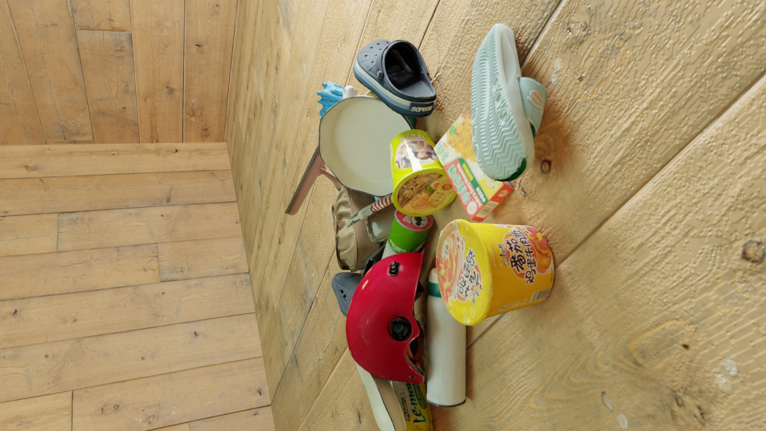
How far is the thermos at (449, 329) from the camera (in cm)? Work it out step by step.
Edges: (435, 267), (435, 405)
True span parallel to the image plane ≈ 23.1 cm
Apparent span = 405 - 267 = 138 px
Focal length ≈ 550 px
Depth = focal length · true span / apparent span = 550 · 23.1 / 138 = 92.1 cm
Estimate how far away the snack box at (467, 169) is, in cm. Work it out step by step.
Edges: (446, 131), (495, 208)
True span parallel to the image plane ≈ 13.7 cm
Apparent span = √((495 - 446)² + (208 - 131)²) = 91 px
Depth = focal length · true span / apparent span = 550 · 13.7 / 91 = 82.8 cm
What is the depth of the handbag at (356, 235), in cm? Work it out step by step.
Edges: (344, 186), (353, 271)
True span parallel to the image plane ≈ 19.6 cm
Apparent span = √((353 - 344)² + (271 - 186)²) = 85 px
Depth = focal length · true span / apparent span = 550 · 19.6 / 85 = 126.8 cm
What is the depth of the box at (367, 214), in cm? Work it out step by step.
Edges: (346, 223), (392, 222)
True span parallel to the image plane ≈ 9.3 cm
Apparent span = √((392 - 346)² + (223 - 222)²) = 46 px
Depth = focal length · true span / apparent span = 550 · 9.3 / 46 = 111.2 cm
